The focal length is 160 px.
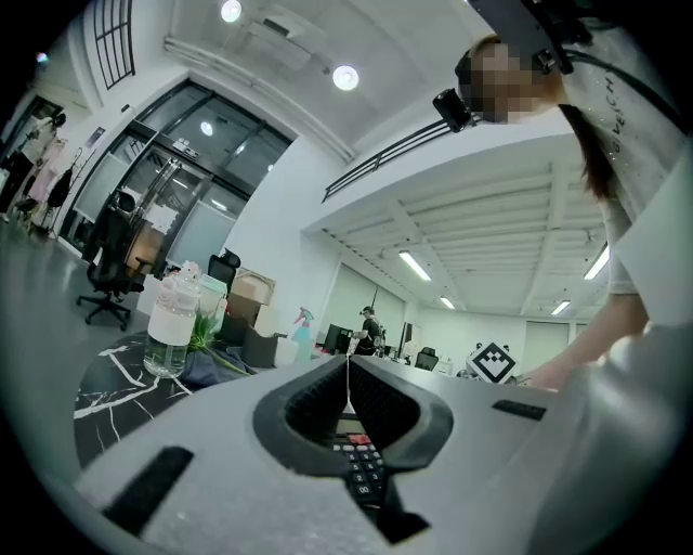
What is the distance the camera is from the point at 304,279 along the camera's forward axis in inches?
134.02

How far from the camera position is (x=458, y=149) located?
3.567 feet

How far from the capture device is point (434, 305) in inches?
220.00

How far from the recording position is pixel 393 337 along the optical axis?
5.39 m

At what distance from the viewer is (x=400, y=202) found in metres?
2.10

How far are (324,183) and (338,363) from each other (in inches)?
167.07

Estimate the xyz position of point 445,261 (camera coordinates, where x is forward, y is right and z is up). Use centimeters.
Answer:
(312.5, 208.1, 31.5)

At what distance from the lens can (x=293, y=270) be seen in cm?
325.2

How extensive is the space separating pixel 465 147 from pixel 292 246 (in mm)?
3122

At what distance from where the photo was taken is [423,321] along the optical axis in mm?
5821

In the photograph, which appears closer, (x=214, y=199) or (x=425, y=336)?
(x=214, y=199)

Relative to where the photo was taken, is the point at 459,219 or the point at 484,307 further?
the point at 484,307

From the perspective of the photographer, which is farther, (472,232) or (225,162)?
(225,162)

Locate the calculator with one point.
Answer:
(363,467)

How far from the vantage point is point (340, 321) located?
13.476 ft

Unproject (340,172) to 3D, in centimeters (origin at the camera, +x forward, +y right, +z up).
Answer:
(389.1, -15.5, 274.2)

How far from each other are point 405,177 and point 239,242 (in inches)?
109.82

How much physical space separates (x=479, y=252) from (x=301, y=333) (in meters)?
3.16
